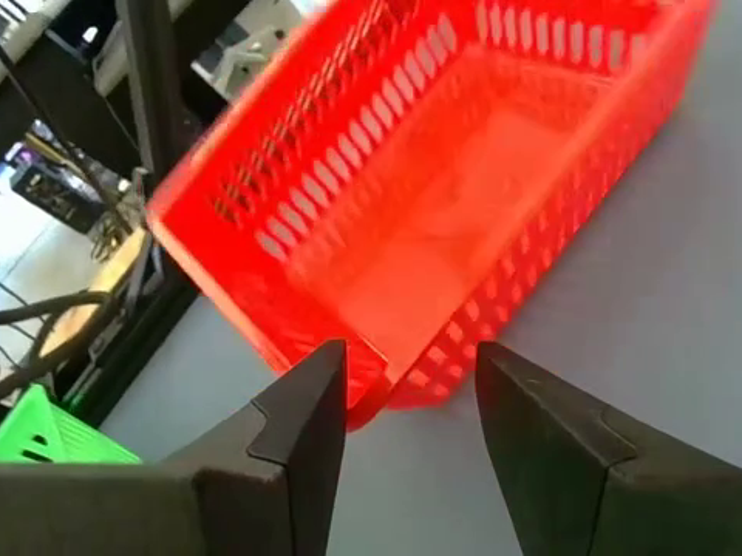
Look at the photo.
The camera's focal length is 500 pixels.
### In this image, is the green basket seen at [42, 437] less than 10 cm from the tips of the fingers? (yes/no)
No

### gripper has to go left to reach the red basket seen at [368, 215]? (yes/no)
Yes

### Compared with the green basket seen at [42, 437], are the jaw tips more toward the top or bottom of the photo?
Top

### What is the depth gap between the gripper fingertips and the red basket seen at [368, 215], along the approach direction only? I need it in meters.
0.115 m

